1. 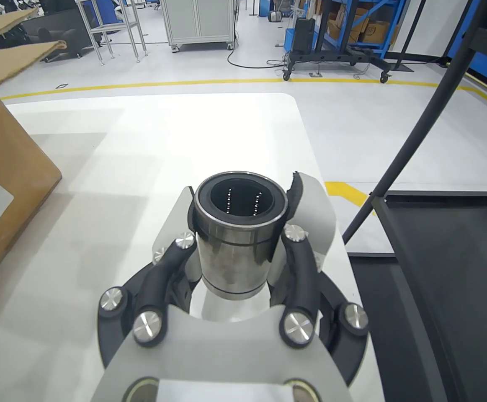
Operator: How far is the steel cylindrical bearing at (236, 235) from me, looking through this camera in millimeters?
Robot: 91 millimetres
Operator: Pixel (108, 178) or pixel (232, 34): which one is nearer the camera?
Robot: pixel (108, 178)
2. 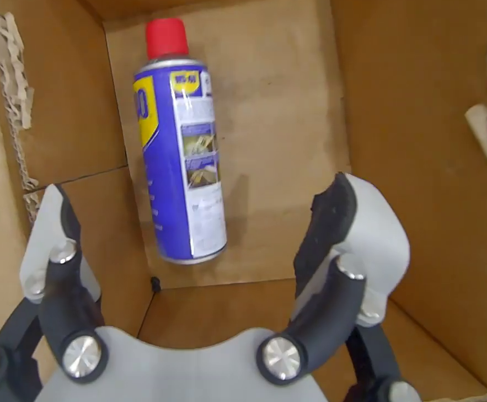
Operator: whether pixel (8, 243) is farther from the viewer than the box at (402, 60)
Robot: nope
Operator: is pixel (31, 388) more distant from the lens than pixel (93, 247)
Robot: nope
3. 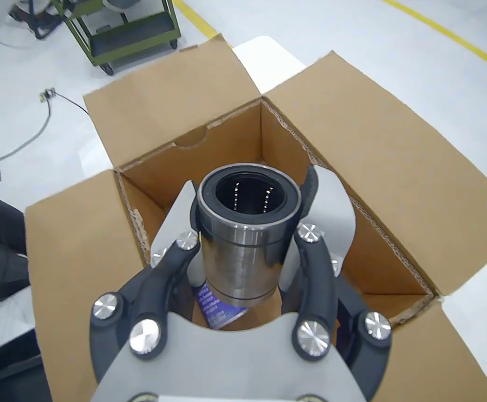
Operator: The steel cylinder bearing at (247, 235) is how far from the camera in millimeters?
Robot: 94 millimetres
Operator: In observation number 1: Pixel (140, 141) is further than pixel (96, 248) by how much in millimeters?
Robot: 107 millimetres
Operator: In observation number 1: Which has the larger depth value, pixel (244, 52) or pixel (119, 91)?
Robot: pixel (244, 52)
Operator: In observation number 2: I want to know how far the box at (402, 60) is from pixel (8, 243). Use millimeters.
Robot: 251 millimetres
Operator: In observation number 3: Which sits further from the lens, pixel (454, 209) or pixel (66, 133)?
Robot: pixel (66, 133)
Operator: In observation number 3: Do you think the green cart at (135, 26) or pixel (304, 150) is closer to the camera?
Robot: pixel (304, 150)
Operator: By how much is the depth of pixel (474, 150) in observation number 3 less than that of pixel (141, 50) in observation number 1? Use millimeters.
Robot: 1706 millimetres
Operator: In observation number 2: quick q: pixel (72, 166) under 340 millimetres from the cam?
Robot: yep
